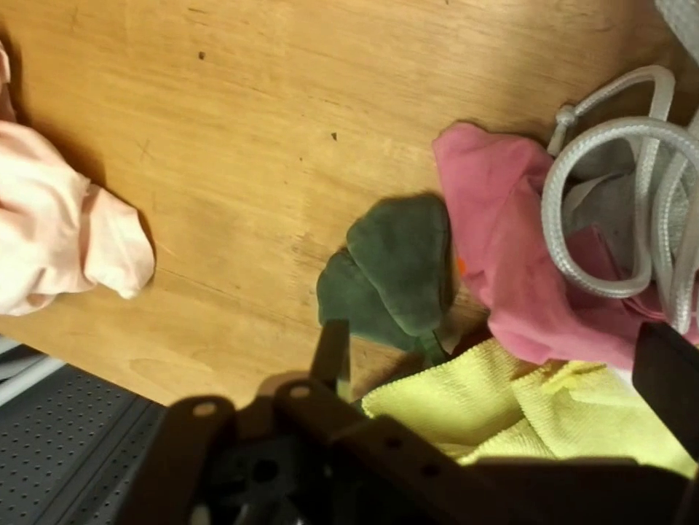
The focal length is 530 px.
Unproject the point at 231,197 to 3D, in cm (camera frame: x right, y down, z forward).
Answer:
(-7.8, -4.4, 36.6)

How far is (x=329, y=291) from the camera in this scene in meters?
0.346

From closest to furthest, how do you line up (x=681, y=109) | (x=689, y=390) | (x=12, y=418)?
(x=689, y=390), (x=681, y=109), (x=12, y=418)

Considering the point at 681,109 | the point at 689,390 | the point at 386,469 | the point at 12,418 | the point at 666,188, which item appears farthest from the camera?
the point at 12,418

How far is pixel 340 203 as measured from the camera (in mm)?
336

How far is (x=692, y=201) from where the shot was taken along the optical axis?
0.200 m

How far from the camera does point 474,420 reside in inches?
11.27

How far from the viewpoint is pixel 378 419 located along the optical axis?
0.097m

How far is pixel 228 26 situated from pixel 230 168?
0.086 metres

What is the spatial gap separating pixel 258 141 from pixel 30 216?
6.69 inches

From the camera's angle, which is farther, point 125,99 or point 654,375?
point 125,99

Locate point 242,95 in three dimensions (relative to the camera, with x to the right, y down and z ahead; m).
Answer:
(-0.064, -0.101, 0.329)

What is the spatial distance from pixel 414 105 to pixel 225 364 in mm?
266

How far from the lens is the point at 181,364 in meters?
0.465

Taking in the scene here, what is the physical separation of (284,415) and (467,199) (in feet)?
0.650

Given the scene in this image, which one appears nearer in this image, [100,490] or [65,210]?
[65,210]

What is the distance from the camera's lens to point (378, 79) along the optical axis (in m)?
0.292

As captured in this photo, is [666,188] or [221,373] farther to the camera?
[221,373]

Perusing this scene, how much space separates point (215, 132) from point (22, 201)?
0.478ft

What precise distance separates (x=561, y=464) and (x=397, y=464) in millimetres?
32

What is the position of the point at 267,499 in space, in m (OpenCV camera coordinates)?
(-0.017, 0.051, 0.116)

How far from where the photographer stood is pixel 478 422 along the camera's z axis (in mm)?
285

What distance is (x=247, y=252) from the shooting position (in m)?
0.383
